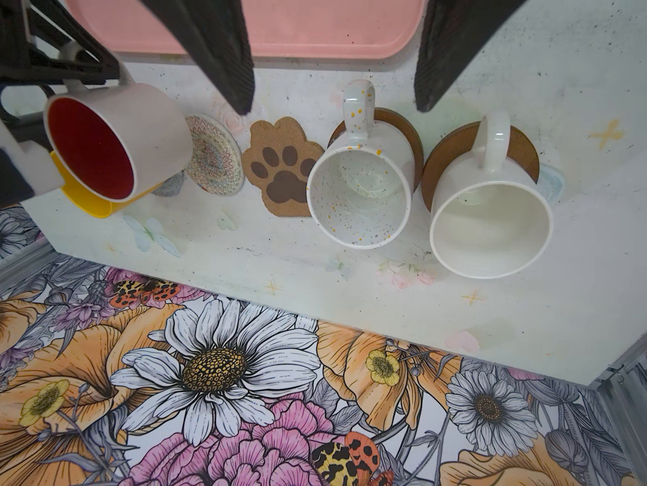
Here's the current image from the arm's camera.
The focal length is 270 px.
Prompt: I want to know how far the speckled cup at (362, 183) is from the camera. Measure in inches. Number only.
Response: 12.2

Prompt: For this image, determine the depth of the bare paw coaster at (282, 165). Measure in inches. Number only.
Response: 13.8

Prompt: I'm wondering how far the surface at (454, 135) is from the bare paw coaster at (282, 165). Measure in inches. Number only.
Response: 7.8

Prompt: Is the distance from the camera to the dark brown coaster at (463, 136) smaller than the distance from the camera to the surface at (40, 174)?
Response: No.

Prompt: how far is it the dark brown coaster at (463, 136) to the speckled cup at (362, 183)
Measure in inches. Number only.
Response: 4.3

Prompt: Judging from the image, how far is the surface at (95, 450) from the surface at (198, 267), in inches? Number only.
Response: 11.2

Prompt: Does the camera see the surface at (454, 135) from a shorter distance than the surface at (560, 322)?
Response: Yes.

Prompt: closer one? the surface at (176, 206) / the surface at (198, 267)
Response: surface at (176, 206)

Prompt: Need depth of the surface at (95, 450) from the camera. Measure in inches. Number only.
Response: 15.1

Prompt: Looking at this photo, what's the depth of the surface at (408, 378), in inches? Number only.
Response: 17.7

